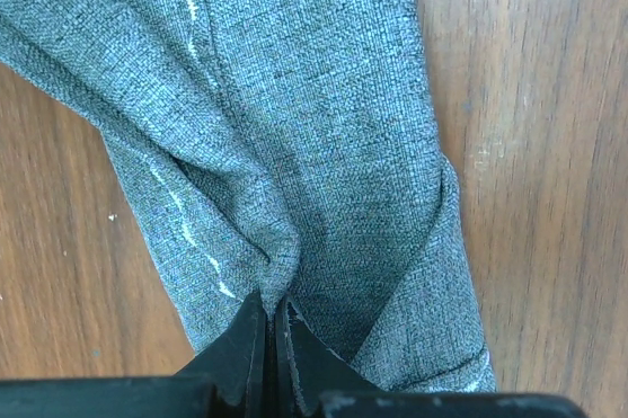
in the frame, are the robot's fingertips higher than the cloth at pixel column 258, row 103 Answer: no
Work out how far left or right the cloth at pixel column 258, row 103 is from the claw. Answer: 0.4 centimeters to the left
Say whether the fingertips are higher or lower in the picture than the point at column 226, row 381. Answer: higher
